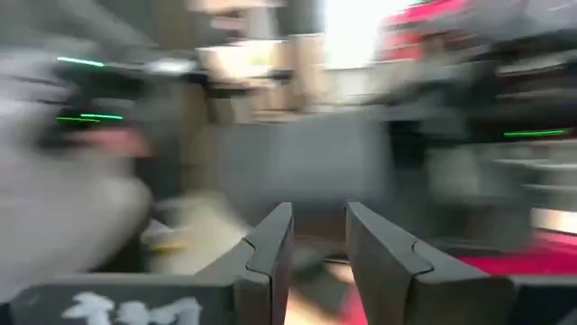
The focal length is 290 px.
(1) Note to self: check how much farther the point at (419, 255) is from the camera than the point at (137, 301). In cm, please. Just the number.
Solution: 2.9
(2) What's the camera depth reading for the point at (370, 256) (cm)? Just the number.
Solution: 7.9
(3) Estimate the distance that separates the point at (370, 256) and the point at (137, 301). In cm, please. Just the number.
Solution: 6.1
